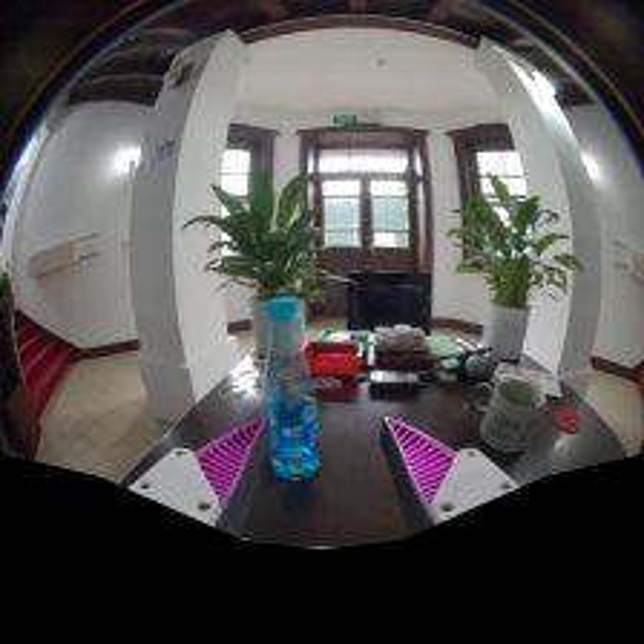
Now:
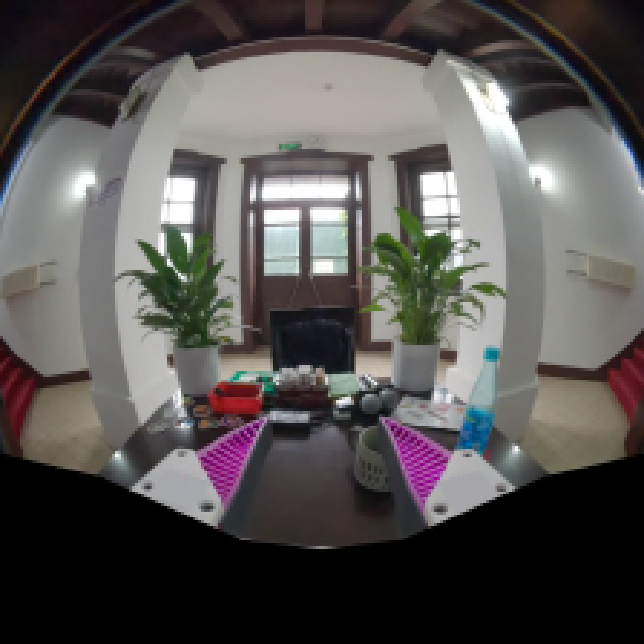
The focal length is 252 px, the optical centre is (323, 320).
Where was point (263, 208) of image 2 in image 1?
[321, 179]
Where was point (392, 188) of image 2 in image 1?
[452, 163]
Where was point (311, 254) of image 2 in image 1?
[372, 226]
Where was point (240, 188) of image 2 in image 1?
[296, 159]
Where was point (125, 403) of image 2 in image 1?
[178, 371]
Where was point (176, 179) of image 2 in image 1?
[228, 151]
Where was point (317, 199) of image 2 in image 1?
[376, 172]
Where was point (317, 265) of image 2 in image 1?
[378, 238]
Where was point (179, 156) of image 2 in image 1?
[232, 127]
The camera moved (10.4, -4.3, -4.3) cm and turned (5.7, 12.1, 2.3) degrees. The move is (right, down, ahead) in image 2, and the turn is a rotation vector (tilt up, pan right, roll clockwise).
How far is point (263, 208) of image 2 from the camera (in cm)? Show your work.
Same point in image 1: (321, 179)
Lens distortion: too large to triangulate
Depth by eye ≈ 362.4 cm
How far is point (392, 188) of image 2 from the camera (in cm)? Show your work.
Same point in image 1: (452, 163)
Lens distortion: too large to triangulate
Depth by eye ≈ 325.7 cm
